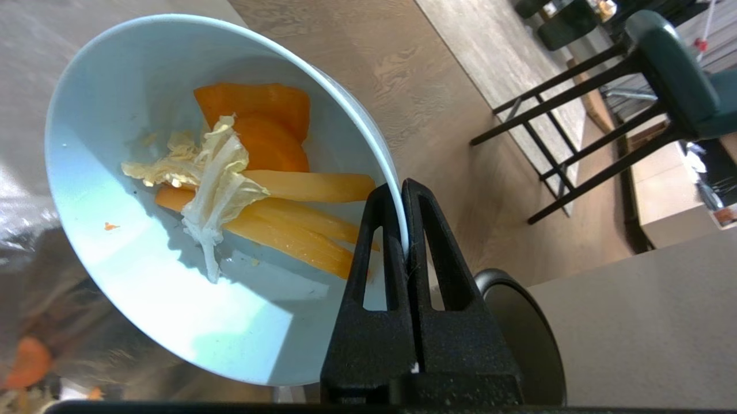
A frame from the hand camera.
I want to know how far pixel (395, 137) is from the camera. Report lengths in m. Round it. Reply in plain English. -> The scene depth at pixel (395, 137) is 1.03 meters.
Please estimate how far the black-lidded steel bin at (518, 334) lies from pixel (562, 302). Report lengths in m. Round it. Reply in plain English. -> Between the black-lidded steel bin at (518, 334) and pixel (562, 302), the distance is 0.23 meters.
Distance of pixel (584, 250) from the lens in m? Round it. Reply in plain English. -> Measured from the camera, pixel (584, 250) is 1.63 meters away.
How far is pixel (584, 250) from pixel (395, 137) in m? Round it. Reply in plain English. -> The distance separating pixel (584, 250) and pixel (395, 137) is roughly 1.13 meters.
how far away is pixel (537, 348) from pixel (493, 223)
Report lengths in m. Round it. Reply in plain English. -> Measured in 3D, the distance from pixel (493, 223) to pixel (537, 348) is 0.75 meters.
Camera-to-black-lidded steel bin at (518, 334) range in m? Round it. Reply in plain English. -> The depth of the black-lidded steel bin at (518, 334) is 0.50 meters.
